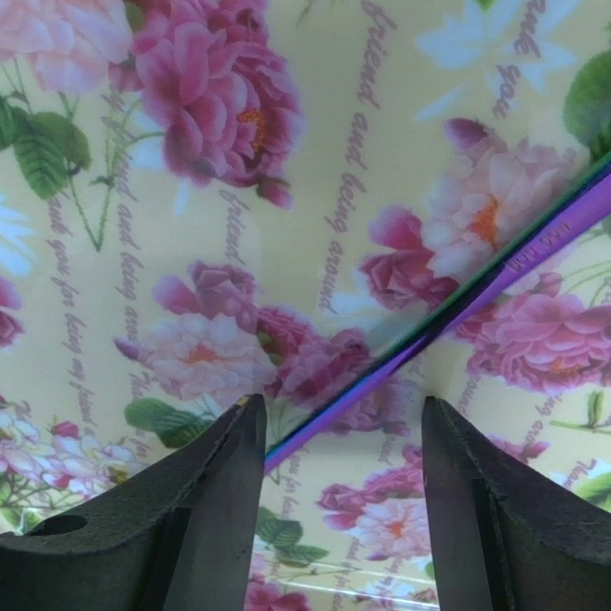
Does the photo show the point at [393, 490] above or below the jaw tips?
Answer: In the photo, the point at [393, 490] is below the jaw tips.
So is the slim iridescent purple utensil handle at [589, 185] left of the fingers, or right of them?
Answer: I'm going with right.
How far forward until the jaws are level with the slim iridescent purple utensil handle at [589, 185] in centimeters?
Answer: 1 cm or so.
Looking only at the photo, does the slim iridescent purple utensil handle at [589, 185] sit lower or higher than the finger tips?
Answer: The slim iridescent purple utensil handle at [589, 185] is higher in the photo.
